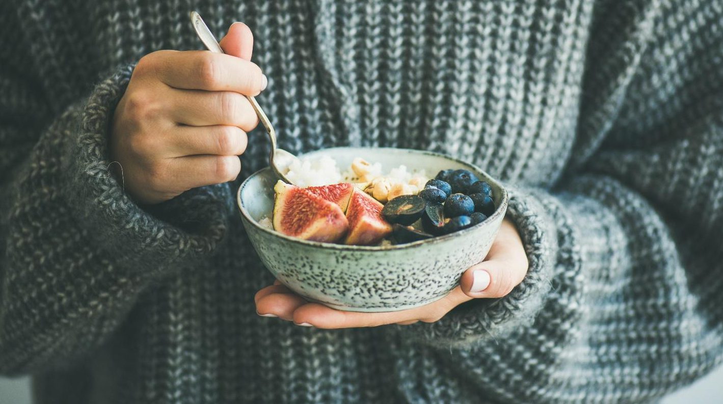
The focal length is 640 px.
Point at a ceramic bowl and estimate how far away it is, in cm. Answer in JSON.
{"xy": [369, 262], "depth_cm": 30.9}
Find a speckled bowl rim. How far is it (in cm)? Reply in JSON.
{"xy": [398, 246], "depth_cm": 30.4}
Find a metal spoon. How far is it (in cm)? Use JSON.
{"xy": [276, 153], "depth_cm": 40.6}
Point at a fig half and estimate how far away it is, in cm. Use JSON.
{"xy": [307, 215], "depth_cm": 33.9}
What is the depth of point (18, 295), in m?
0.447
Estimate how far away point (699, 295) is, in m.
0.507
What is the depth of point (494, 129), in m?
0.494
